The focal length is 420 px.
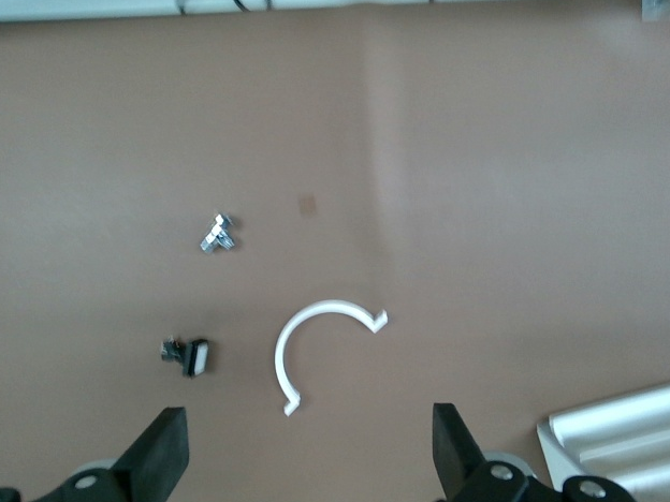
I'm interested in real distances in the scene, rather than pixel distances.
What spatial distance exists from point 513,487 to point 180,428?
10.8 centimetres

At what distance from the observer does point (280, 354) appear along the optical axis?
594mm

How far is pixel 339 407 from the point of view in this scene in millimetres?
603

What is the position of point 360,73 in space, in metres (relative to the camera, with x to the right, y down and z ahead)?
(0.036, -0.251, 0.590)

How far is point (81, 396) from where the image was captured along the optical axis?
2.020 feet

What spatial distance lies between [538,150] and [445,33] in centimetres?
21.1

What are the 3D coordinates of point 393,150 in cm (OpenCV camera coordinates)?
(8.3, -14.2, 59.1)

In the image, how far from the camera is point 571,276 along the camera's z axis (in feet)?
1.925

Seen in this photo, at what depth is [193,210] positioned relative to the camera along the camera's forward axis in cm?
60.3

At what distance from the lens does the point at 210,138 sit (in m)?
0.600

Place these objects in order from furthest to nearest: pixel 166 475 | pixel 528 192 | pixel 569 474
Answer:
1. pixel 528 192
2. pixel 569 474
3. pixel 166 475

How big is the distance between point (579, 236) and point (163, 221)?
0.597 m

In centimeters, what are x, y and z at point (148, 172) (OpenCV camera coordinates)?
(-27.0, -11.4, 60.4)

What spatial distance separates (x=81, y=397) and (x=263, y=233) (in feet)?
1.211

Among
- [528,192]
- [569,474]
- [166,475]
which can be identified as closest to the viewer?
[166,475]

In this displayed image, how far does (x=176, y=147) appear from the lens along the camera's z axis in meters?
0.602

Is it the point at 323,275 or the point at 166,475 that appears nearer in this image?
the point at 166,475

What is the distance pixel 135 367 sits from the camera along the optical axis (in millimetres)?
612

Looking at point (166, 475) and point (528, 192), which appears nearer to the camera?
point (166, 475)

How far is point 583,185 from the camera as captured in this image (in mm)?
583

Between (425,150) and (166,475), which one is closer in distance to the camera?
(166,475)

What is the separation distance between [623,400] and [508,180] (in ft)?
1.153

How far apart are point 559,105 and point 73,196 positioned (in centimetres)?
71.1
